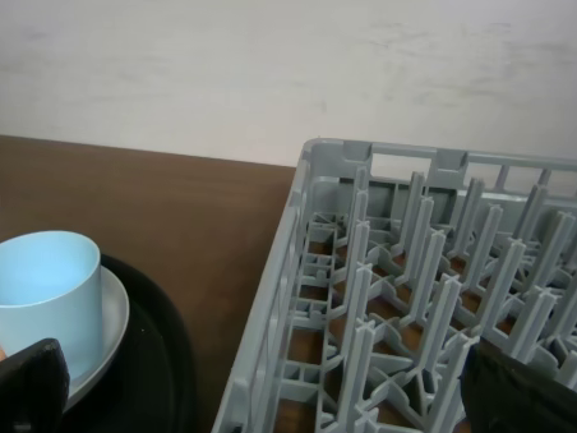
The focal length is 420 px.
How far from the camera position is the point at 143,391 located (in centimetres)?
27.4

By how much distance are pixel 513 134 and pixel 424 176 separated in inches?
9.03

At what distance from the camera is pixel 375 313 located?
35.3 centimetres

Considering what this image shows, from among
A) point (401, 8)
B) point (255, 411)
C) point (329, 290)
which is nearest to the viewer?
point (255, 411)

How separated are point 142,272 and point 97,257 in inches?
5.67

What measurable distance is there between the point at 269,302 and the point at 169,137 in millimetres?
503

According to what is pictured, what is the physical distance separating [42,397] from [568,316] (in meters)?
0.356

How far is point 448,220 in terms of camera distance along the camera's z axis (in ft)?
1.484

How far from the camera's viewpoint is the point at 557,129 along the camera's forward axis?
55.2 cm

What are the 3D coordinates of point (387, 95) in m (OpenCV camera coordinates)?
(0.133, -0.164, 0.566)

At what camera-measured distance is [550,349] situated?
1.056ft

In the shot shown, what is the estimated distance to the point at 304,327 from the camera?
333mm

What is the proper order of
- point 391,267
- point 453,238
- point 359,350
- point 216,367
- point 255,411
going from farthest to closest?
point 453,238
point 391,267
point 216,367
point 359,350
point 255,411

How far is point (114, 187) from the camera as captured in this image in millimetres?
553

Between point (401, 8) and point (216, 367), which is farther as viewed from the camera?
point (401, 8)

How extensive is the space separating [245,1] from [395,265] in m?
0.390

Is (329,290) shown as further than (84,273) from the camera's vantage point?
Yes

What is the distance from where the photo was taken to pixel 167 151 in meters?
0.663

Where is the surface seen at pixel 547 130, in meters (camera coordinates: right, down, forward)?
(0.335, -0.111, 0.555)

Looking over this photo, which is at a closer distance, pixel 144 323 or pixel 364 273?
pixel 364 273

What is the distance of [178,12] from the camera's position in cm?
55.8

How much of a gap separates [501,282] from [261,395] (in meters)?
0.210

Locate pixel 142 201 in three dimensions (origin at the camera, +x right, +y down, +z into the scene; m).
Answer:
(-0.188, -0.020, 0.521)
